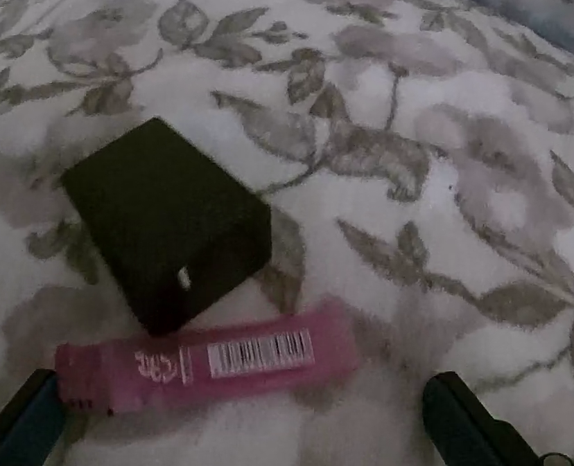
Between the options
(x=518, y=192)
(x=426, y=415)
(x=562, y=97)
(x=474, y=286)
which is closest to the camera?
(x=426, y=415)

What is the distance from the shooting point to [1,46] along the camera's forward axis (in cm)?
18.6

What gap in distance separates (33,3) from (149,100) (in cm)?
15.3

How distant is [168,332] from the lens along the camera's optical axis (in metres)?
0.11

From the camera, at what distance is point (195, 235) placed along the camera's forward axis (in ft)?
0.33

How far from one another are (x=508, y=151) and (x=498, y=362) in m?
0.09

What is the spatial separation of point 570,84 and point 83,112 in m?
0.26

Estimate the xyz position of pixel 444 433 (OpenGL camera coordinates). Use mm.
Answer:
(41, -50, -94)

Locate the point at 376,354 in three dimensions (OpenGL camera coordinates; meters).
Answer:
(0.026, -0.034, -0.115)

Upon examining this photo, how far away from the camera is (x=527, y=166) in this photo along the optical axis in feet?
0.52

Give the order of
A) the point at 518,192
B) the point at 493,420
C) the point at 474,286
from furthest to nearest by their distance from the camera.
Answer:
the point at 518,192 → the point at 474,286 → the point at 493,420

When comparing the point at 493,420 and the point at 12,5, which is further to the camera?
the point at 12,5

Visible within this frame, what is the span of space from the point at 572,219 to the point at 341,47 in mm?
130

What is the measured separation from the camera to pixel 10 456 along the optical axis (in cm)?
6.6

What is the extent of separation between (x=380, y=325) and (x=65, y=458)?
3.79 inches

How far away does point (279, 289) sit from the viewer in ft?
0.40

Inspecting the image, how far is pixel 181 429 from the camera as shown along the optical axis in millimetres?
100

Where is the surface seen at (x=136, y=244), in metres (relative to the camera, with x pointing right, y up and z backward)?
(-0.036, -0.003, -0.098)

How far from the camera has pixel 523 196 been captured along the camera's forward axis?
0.491 ft

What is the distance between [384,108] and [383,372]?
10.7 cm

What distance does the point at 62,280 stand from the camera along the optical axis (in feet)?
0.39
